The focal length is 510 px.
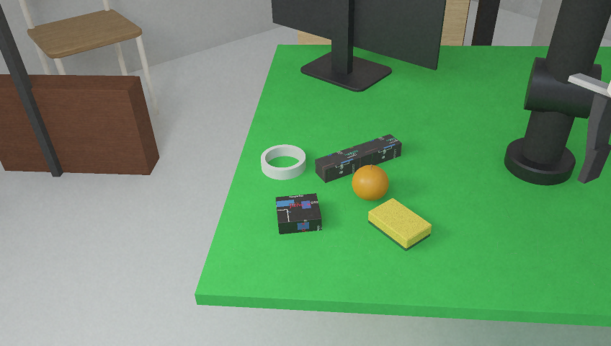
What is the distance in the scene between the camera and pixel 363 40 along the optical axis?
1.331m

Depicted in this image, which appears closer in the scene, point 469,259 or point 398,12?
point 469,259

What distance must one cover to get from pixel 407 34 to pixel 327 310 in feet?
2.420

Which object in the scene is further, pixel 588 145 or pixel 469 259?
pixel 469 259

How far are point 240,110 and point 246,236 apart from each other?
1850 millimetres

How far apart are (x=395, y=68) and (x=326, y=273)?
0.798 m

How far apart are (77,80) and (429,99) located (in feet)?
4.897

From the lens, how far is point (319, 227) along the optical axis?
90.6 cm

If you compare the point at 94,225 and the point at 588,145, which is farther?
the point at 94,225

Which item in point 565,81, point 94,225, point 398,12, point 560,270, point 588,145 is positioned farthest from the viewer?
point 94,225

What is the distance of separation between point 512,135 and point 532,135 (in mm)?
164

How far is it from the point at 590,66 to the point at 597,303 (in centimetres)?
39.9

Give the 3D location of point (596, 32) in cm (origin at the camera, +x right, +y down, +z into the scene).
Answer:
(47.4, -22.9, 82.5)

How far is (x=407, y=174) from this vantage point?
1.039 m

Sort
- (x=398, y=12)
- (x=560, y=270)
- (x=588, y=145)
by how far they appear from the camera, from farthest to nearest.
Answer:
(x=398, y=12) → (x=560, y=270) → (x=588, y=145)

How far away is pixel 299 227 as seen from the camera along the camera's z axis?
901 millimetres

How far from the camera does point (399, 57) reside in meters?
1.282

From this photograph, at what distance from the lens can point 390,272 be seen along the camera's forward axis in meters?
0.828

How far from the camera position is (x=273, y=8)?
4.904ft

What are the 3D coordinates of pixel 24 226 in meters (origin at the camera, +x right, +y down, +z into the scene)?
(-1.107, 0.212, 1.994)

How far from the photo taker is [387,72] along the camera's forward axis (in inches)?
55.00

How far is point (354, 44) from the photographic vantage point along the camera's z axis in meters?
1.357

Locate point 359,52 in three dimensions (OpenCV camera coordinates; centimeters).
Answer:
(16.3, -36.7, 153.6)
